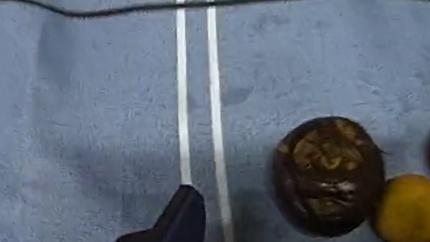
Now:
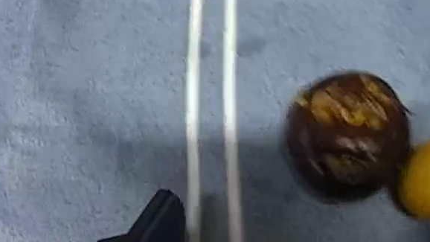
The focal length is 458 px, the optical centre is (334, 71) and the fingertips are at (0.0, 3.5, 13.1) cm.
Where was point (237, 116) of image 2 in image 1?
[226, 163]
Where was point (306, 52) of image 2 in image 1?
[287, 99]
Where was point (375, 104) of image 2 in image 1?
[351, 148]
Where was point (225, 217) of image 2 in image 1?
out of view
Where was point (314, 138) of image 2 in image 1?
[297, 183]
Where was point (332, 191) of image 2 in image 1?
[316, 229]
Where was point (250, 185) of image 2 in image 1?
[242, 224]
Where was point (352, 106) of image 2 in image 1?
[330, 152]
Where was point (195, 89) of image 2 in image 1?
[186, 140]
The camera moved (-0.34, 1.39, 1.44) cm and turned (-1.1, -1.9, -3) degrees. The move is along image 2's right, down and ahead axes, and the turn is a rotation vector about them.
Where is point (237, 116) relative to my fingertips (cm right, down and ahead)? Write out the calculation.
Same point in image 1: (226, 163)
Lens distortion: too large to triangulate
Depth by eye ≈ 15.5 cm
Right of the camera = (x - centre x) * depth / focal length = (237 - 334) * 15.5 / 458 = -3.3 cm
Down from the camera = (y - centre y) * depth / focal length = (116 - 71) * 15.5 / 458 = 1.5 cm
Offset = (right, down, depth) - fingertips = (-3.3, 1.5, 15.5) - (0.0, 3.5, 13.1) = (-3.3, -2.0, 2.4) cm
Between the fingers? no
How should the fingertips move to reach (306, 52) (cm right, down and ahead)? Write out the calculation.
Same point in image 1: (287, 99)
Lens distortion: small
With the camera's turn undone = (287, 99) rotated by (1.1, 1.9, 3) degrees = (301, 88)
Shift in y = 88 - 52 = 36 px
Pixels from centre = 88 - 71 = 17 px
Depth = (focal length * move down - pixels from centre * move ahead) / shift = (458 * 1.39 - 17 * 1.44) / 36 = (636.62 - 24.48) / 36 = 612.14 / 36 = 17.0 cm
Right of the camera = (x - centre x) * depth / focal length = (306 - 334) * 17.0 / 458 = -1.0 cm
Down from the camera = (y - centre y) * depth / focal length = (52 - 71) * 17.0 / 458 = -0.7 cm
Offset = (right, down, depth) - fingertips = (-1.0, -0.7, 17.0) - (0.0, 3.5, 13.1) = (-1.0, -4.2, 3.9) cm
Between the fingers? no
